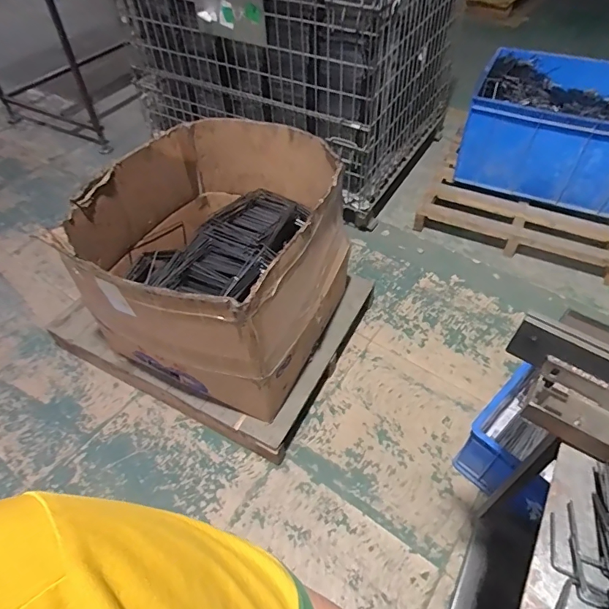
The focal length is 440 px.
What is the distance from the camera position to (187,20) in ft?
5.386

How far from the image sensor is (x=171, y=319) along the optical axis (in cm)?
93.0

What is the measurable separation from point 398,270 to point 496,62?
3.328 feet

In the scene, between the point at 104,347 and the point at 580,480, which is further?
the point at 104,347

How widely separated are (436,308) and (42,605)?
157.3cm

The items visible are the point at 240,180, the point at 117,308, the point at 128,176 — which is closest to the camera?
the point at 117,308

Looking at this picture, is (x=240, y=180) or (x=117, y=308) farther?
(x=240, y=180)

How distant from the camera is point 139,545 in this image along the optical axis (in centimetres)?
19.9

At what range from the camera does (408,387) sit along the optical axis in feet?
4.608

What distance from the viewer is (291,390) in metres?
1.249

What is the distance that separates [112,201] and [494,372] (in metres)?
1.282

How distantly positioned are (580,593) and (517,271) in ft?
4.852

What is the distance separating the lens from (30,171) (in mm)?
2271

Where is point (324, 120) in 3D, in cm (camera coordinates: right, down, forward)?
(7.7, -68.8, 163.7)

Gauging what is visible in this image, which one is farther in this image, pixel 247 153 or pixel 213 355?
pixel 247 153

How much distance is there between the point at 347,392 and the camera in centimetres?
139.8

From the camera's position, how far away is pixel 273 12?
1.421m

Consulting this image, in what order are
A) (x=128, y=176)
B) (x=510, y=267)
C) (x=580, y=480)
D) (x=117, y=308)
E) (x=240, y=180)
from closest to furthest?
(x=580, y=480) → (x=117, y=308) → (x=128, y=176) → (x=240, y=180) → (x=510, y=267)

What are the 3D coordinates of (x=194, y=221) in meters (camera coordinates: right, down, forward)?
(-0.391, -0.292, 1.545)

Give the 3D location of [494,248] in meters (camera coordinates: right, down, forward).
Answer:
(0.782, -0.228, 1.795)

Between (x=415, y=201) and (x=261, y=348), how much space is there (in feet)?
4.370

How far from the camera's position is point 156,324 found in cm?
98.4

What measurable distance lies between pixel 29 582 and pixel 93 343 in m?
1.362
